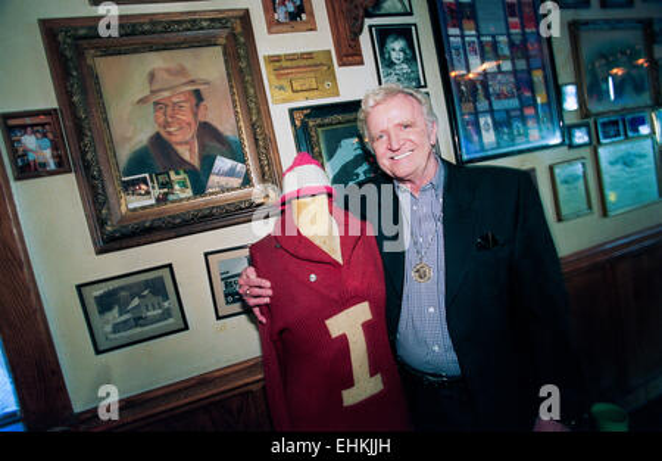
The physical width of the framed photograph @ x=164, y=121 comes out to 27.3 inches.
Lengthwise, the dark suit jacket @ x=493, y=293 comes in at around 29.6 inches.
The real-world distance between the elderly man @ x=464, y=282 and the framed photograph @ x=164, y=121 is approximately 42.8 inches.
